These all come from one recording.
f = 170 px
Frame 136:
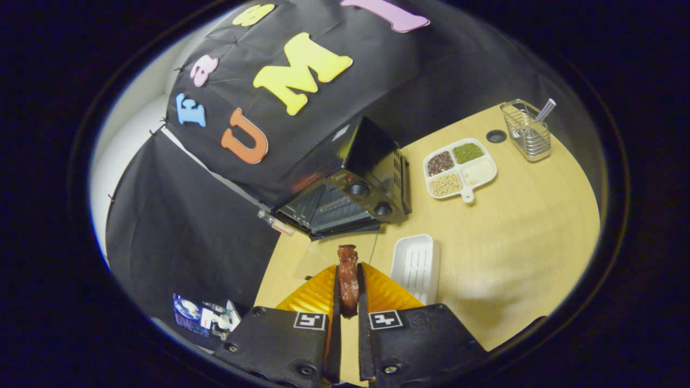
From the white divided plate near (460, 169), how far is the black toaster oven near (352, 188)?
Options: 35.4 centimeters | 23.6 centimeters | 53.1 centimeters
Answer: 23.6 centimeters
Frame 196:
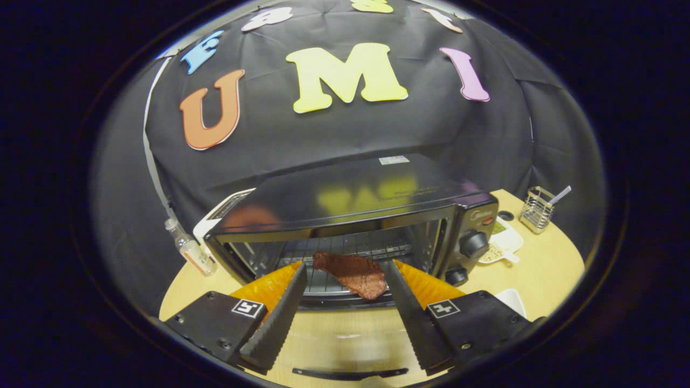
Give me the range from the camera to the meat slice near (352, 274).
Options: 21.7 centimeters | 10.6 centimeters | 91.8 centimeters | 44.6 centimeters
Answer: 21.7 centimeters
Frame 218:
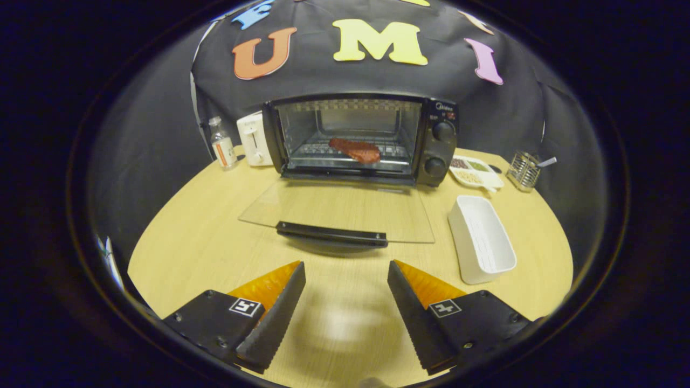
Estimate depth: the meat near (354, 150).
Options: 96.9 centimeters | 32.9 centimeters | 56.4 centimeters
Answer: 32.9 centimeters
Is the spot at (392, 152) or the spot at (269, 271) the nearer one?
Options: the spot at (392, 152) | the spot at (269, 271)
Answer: the spot at (269, 271)
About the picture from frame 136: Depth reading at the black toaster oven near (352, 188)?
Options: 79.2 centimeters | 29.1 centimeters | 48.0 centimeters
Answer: 29.1 centimeters
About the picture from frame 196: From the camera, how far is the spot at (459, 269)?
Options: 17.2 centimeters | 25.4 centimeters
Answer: 17.2 centimeters
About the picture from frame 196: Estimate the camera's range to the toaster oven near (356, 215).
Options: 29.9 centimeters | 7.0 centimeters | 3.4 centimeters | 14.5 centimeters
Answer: 14.5 centimeters
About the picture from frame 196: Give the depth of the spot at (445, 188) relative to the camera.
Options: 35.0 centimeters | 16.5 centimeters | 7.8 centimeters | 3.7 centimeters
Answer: 16.5 centimeters
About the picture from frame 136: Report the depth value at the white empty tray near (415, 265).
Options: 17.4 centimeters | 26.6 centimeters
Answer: 26.6 centimeters
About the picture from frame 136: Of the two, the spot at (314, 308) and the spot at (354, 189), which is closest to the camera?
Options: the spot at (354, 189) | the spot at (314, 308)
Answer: the spot at (314, 308)
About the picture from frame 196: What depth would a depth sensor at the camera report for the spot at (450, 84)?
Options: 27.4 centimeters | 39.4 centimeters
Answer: 39.4 centimeters
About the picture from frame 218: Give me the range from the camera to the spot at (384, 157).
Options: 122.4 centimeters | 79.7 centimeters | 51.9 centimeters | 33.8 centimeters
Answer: 33.8 centimeters
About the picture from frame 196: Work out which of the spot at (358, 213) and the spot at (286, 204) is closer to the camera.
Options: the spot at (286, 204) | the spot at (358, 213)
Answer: the spot at (358, 213)
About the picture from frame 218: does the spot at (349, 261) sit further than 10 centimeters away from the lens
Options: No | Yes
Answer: Yes
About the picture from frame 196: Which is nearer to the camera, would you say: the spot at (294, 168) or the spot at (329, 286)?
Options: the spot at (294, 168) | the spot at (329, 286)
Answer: the spot at (329, 286)
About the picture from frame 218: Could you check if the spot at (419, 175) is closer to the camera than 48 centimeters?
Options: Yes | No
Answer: Yes
